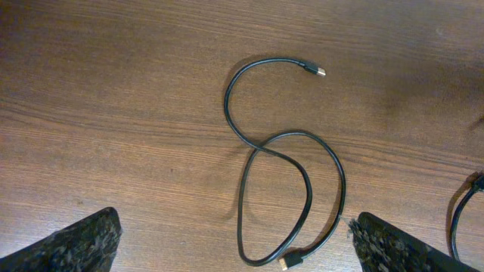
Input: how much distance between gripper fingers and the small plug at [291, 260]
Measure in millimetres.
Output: approximately 247mm
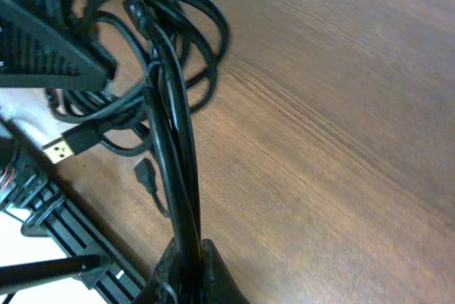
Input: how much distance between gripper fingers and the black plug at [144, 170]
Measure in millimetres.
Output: approximately 343mm
